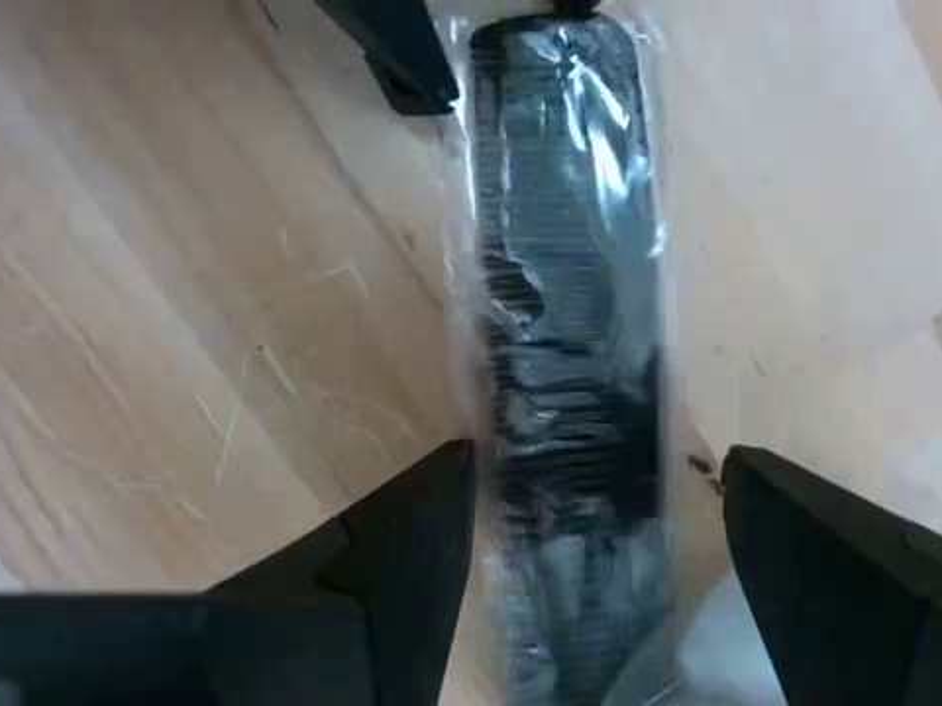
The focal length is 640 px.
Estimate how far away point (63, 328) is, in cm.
7.8
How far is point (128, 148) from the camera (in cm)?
7.7
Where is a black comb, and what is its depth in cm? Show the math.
Position in the image: (566, 202)
Opposite edges: (490, 364), (659, 354)
Span in pixels = √((659 - 490)² + (364 - 354)²) = 169 px
True span ≈ 2.4 cm
Distance = focal length · true span / span in pixels = 640 · 2.4 / 169 = 9.1 cm
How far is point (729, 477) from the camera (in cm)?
10.2
